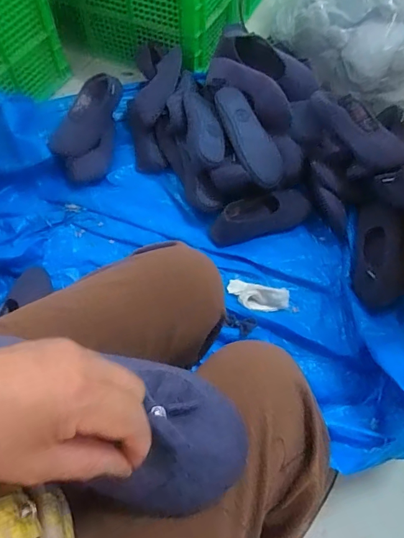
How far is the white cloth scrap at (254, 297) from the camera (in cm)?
87.8
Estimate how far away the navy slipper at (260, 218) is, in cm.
97.2
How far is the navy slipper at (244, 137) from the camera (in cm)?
94.5
